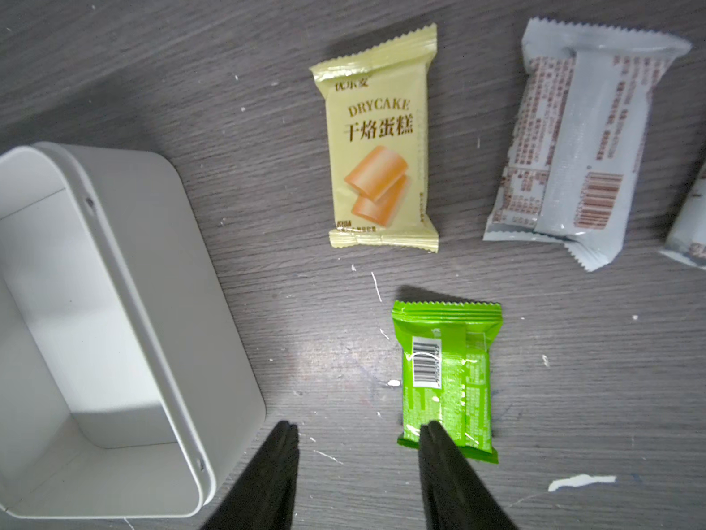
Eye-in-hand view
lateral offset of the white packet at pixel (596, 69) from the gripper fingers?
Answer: Right 8.3 cm
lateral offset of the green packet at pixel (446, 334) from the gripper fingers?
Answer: Right 3.9 cm
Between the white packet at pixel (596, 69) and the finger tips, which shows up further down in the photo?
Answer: The finger tips
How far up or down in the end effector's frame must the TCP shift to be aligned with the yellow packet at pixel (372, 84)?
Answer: Up 9.4 cm
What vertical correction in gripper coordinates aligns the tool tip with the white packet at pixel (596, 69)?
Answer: Up 9.8 cm
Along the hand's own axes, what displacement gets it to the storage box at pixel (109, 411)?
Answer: Left 20.1 cm / down 11.2 cm / forward 9.6 cm
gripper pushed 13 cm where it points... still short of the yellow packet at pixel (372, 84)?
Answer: No
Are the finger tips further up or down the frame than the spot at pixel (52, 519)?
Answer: Up
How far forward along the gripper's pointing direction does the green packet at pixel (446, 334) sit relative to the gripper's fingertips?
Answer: 6.0 cm
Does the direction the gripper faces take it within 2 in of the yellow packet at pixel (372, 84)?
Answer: No
